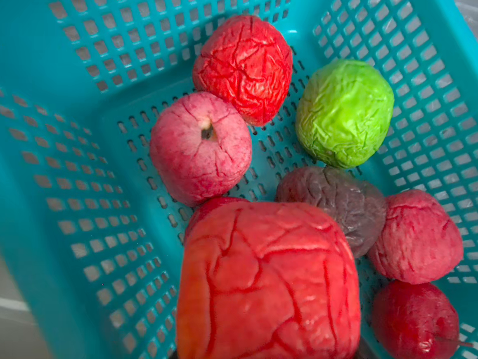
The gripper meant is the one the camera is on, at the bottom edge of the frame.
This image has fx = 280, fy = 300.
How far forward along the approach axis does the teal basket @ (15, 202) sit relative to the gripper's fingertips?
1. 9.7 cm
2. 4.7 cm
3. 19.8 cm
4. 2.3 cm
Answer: 4
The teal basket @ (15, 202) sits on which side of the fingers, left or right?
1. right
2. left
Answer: 2
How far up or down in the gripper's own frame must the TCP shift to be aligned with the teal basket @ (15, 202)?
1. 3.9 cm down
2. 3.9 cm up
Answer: 2
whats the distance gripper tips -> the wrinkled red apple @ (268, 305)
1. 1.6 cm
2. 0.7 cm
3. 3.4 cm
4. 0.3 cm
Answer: 3
